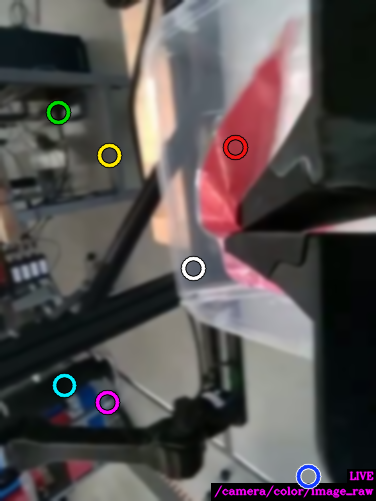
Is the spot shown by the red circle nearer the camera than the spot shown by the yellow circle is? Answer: Yep
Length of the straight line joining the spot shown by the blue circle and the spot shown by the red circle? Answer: 2.01 meters
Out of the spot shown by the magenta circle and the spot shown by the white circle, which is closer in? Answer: The spot shown by the white circle
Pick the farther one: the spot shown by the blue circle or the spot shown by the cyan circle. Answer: The spot shown by the cyan circle
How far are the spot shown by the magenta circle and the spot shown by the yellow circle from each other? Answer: 2.61 meters
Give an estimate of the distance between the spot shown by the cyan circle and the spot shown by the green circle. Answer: 2.24 meters
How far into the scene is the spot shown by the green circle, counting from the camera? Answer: 2.04 meters
